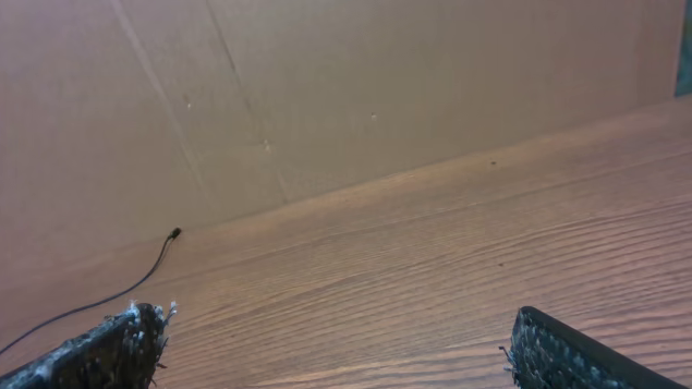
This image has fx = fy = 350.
measured depth of the surface at (x=498, y=72) ... 0.553 meters.
distance camera to the surface at (x=84, y=254) ... 0.722 meters.
3D distance between the surface at (x=536, y=25) and the surface at (x=498, y=72) ... 0.080 meters.
estimated 3D distance, the surface at (x=84, y=254) to the surface at (x=26, y=40) ... 0.408 meters.
